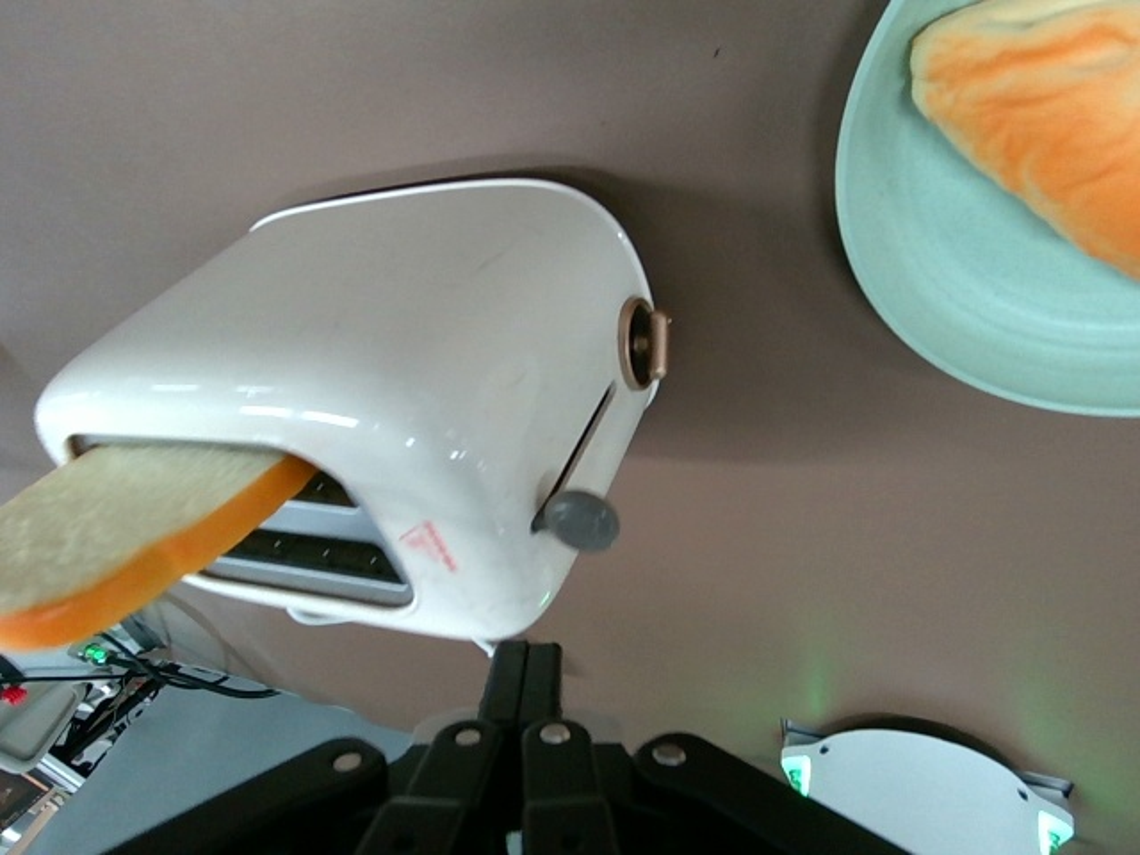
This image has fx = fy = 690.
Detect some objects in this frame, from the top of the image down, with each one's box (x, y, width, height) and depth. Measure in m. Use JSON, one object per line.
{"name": "light green plate", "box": [835, 0, 305, 417], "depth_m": 0.263}
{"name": "bread slice", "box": [910, 0, 230, 278], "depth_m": 0.192}
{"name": "white toaster", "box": [36, 180, 632, 459], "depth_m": 0.208}
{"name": "bread slice", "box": [0, 444, 315, 206], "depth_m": 0.208}

